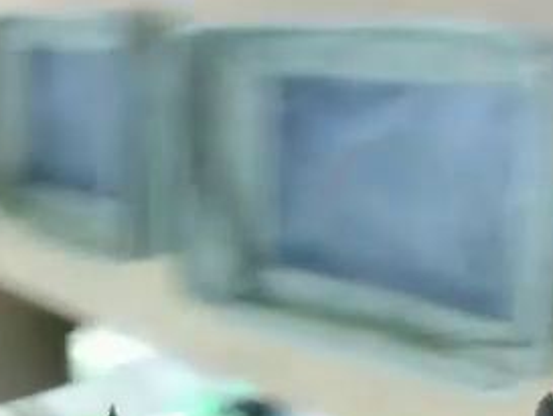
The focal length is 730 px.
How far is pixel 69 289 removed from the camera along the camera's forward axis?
0.80 metres

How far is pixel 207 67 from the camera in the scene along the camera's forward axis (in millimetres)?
566

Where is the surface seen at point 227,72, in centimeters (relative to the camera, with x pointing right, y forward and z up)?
(-3.9, 58.2, 10.7)

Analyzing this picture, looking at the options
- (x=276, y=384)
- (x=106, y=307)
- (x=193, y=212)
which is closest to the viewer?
(x=193, y=212)

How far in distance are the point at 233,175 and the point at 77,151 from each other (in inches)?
9.27

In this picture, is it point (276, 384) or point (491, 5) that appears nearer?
point (491, 5)

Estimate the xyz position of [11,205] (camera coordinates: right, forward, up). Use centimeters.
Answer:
(-30.1, 80.9, 0.4)

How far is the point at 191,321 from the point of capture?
68.9 cm

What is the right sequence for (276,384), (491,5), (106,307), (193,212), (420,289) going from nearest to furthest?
(491,5) → (420,289) → (193,212) → (276,384) → (106,307)

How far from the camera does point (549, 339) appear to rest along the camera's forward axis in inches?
16.73

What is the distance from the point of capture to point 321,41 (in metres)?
0.54

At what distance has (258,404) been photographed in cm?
82.2

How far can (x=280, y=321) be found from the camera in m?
0.54

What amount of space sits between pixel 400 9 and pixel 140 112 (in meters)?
0.23

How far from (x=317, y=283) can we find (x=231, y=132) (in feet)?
0.45

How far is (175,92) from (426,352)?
25.8 cm

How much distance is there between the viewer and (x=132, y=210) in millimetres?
623

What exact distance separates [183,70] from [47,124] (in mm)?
301

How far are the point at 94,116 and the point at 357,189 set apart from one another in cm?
31.3

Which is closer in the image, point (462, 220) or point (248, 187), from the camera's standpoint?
point (462, 220)

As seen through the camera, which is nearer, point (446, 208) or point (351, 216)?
point (446, 208)

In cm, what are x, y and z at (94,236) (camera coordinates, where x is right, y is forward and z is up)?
(-18.2, 72.8, -2.8)

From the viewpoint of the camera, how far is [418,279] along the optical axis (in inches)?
20.74
